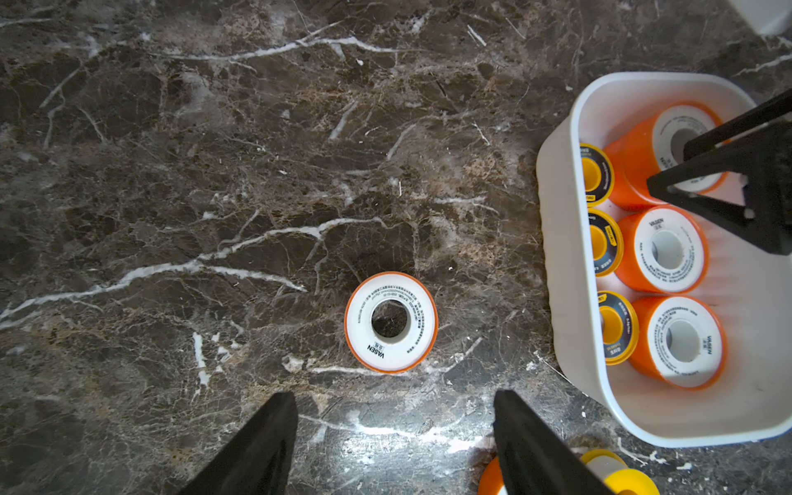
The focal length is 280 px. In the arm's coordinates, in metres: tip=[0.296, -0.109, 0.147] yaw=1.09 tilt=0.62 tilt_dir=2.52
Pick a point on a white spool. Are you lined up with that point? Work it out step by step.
White spool: at (386, 354)
Going straight down, the gripper lands at: (377, 341)
Gap right in the picture ≈ 0.006 m
Gap up in the picture ≈ -0.009 m
Picture right, in the arm's axes = (cos(yaw), sin(yaw)) = (cos(1.09), sin(1.09)) = (0.462, 0.887)
Picture up, in the arm's axes = (-sin(yaw), cos(yaw)) = (-0.887, 0.462)
Move = gap right · picture right + gap up · picture up = 0.006 · (0.462, 0.887) + (-0.009) · (-0.887, 0.462) = (0.011, 0.001) m
Target = tip + move = (0.296, -0.109) + (0.011, 0.001) = (0.307, -0.108) m
Length of the move = √(0.011² + 0.001²) = 0.011 m
Lined up (within 0.02 m)? 0.011 < 0.02, so yes
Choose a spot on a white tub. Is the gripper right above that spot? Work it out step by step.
White tub: at (639, 95)
Going straight down, the gripper lands at: (377, 341)
Gap right in the picture ≈ 0.205 m
Gap up in the picture ≈ 0.178 m
Picture right, in the arm's axes = (cos(yaw), sin(yaw)) = (cos(1.09), sin(1.09)) = (0.462, 0.887)
Picture up, in the arm's axes = (-sin(yaw), cos(yaw)) = (-0.887, 0.462)
Move = gap right · picture right + gap up · picture up = 0.205 · (0.462, 0.887) + 0.178 · (-0.887, 0.462) = (-0.063, 0.264) m
Target = tip + move = (0.296, -0.109) + (-0.063, 0.264) = (0.233, 0.155) m
Length of the move = √((-0.063)² + 0.264²) = 0.271 m
Lined up (within 0.02 m)? 0.271 ≥ 0.02, so no
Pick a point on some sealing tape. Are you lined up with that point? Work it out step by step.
Sealing tape: at (680, 351)
Going straight down, the gripper lands at: (377, 341)
Gap right in the picture ≈ 0.254 m
Gap up in the picture ≈ -0.013 m
Picture right, in the arm's axes = (cos(yaw), sin(yaw)) = (cos(1.09), sin(1.09)) = (0.462, 0.887)
Picture up, in the arm's axes = (-sin(yaw), cos(yaw)) = (-0.887, 0.462)
Move = gap right · picture right + gap up · picture up = 0.254 · (0.462, 0.887) + (-0.013) · (-0.887, 0.462) = (0.129, 0.219) m
Target = tip + move = (0.296, -0.109) + (0.129, 0.219) = (0.425, 0.110) m
Length of the move = √(0.129² + 0.219²) = 0.254 m
Lined up (within 0.02 m)? 0.254 ≥ 0.02, so no
